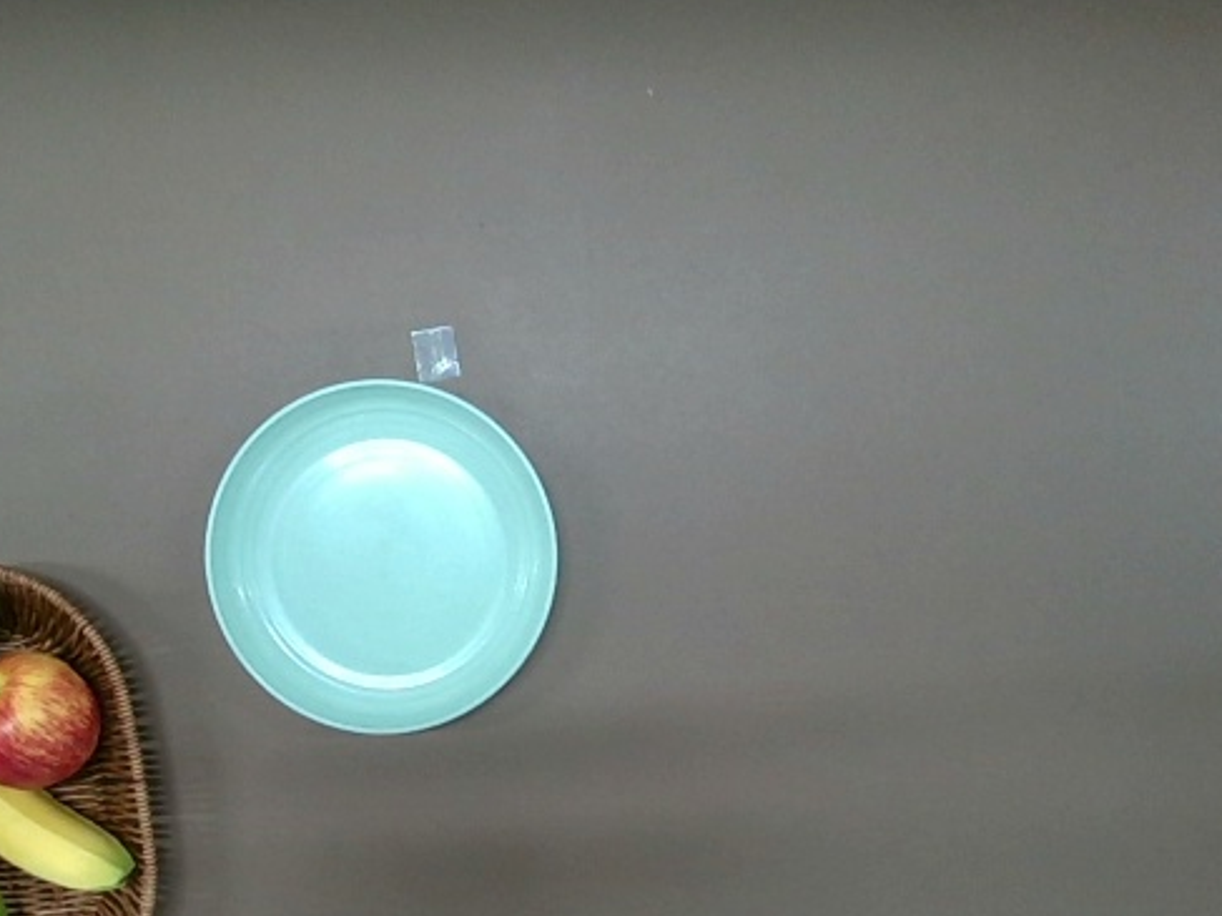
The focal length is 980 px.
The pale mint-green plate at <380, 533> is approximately 0.197 meters in width.
